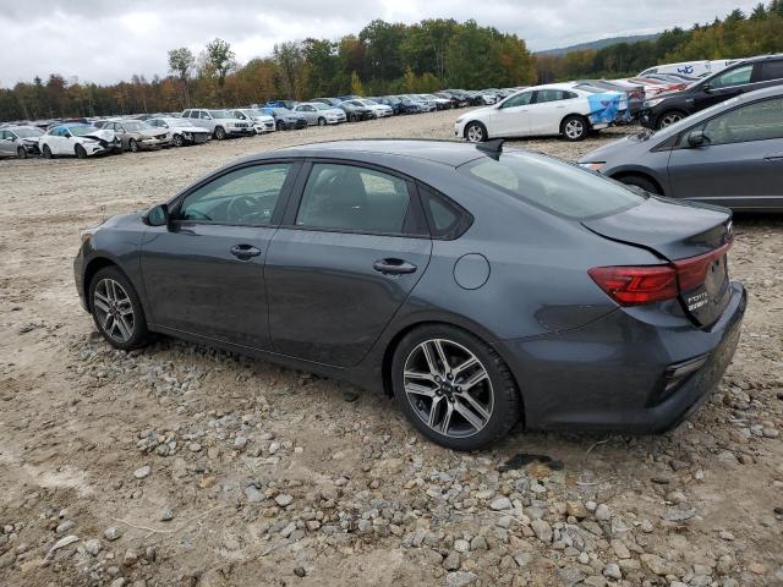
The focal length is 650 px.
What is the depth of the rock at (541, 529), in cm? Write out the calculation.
Edge pixels: (537, 519), (548, 543)
Real size ≈ 11.6 cm
Size in the image = √((548 - 537)² + (543 - 519)²) = 26 px
Distance from the camera = focal length × real size / size in the image = 650 × 11.6 / 26 = 290.0 cm
